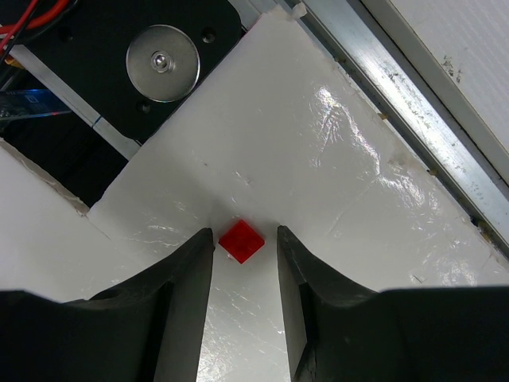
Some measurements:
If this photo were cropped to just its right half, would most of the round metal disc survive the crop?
no

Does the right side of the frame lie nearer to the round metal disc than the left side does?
no

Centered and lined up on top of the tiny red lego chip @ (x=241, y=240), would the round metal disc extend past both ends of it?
yes

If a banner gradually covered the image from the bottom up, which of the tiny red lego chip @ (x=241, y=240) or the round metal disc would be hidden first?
the tiny red lego chip

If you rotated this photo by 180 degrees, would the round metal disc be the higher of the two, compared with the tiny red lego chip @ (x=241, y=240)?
no

